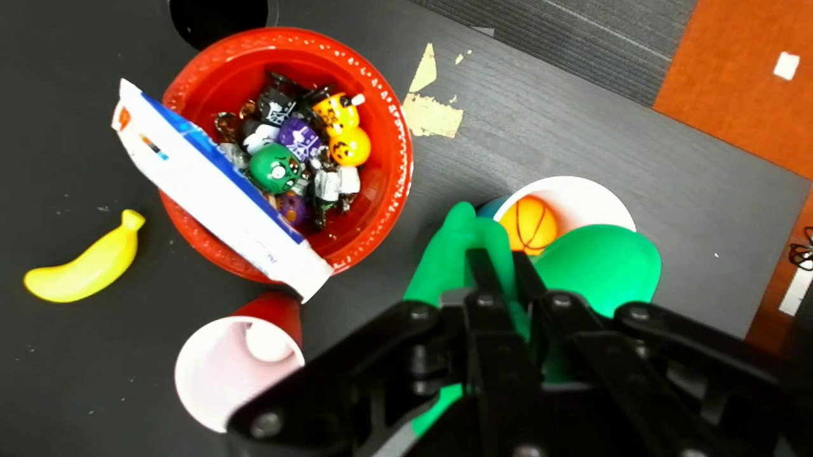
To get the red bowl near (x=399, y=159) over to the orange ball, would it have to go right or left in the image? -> Right
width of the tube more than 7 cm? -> Nope
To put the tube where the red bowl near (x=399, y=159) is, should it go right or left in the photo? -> Right
